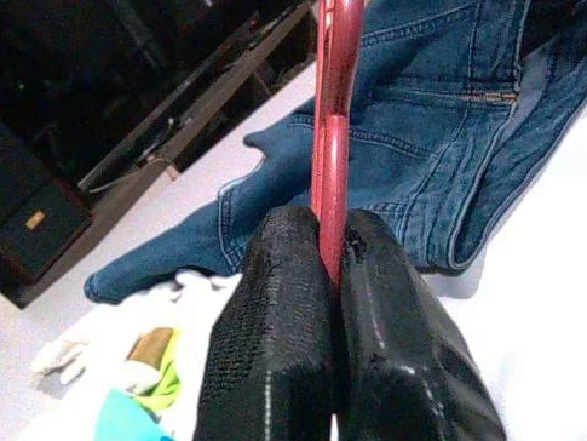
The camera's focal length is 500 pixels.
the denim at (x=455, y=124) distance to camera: 37 centimeters
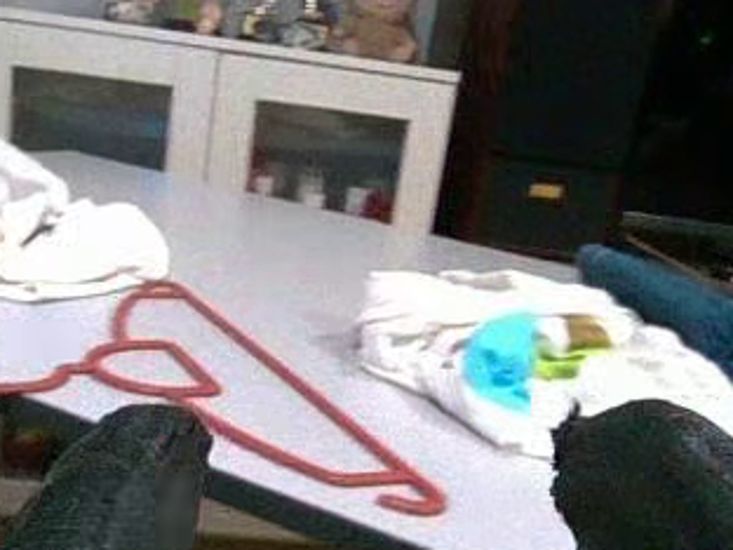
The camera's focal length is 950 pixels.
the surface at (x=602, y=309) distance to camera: 62 centimeters
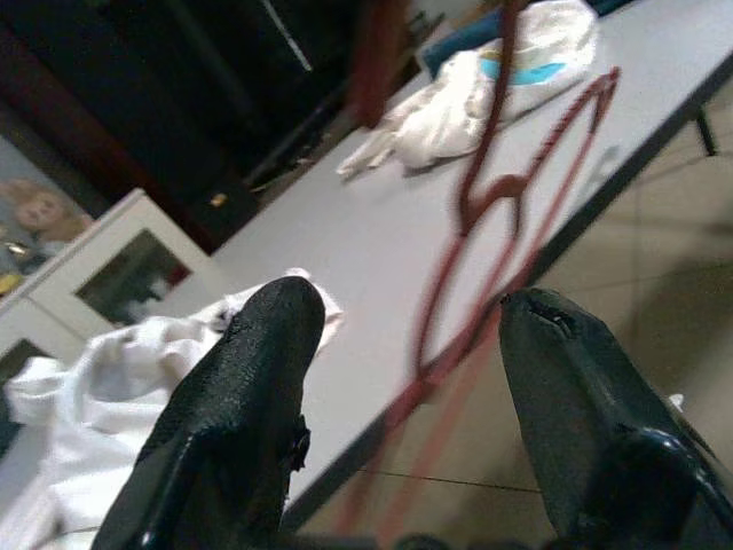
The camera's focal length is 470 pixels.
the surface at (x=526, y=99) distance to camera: 45 centimeters
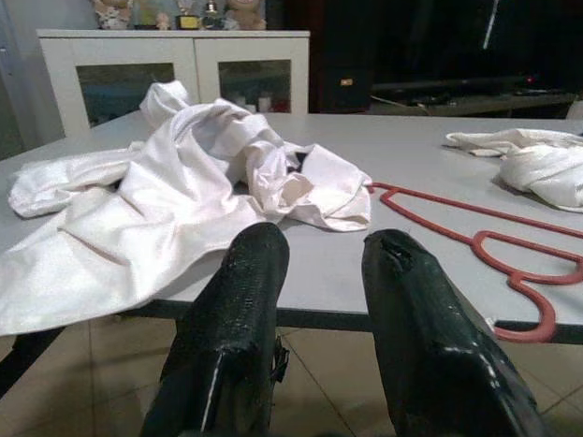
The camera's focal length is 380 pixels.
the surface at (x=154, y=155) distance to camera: 37 centimeters
